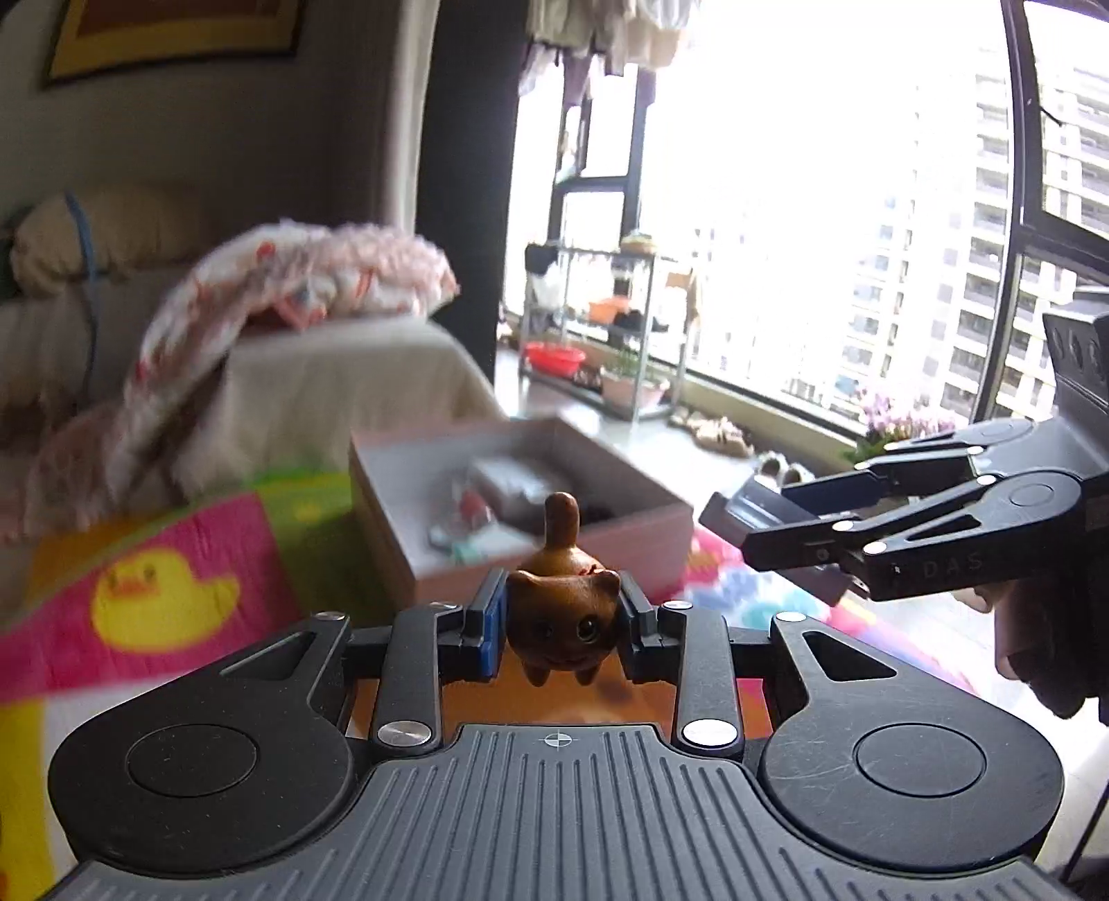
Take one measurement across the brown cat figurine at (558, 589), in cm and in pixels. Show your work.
Real size ≈ 2.8 cm
Edges: (507, 589), (620, 589)
Size in the image = 620 − 507 = 113 px
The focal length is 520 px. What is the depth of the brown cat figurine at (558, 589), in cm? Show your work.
Distance = focal length × real size / size in the image = 520 × 2.8 / 113 = 12.9 cm
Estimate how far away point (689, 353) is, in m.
2.438
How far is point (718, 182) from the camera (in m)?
2.295
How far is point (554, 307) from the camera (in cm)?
285.5
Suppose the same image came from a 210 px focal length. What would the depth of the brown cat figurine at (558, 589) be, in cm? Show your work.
Distance = focal length × real size / size in the image = 210 × 2.8 / 113 = 5.2 cm
